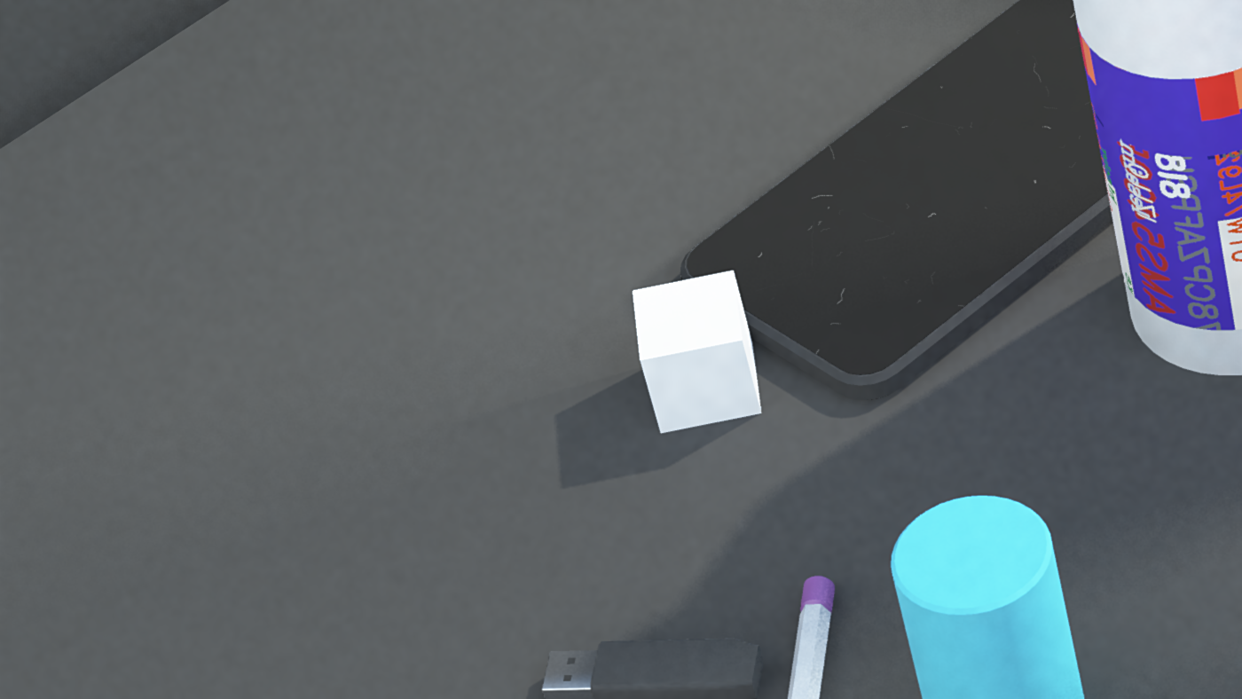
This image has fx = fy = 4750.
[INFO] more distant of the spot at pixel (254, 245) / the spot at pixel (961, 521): The spot at pixel (254, 245).
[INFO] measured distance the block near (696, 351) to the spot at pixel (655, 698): 95 mm.
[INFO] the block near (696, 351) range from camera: 1135 mm.
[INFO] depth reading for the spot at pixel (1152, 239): 1105 mm.
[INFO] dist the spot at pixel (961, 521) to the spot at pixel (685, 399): 134 mm.
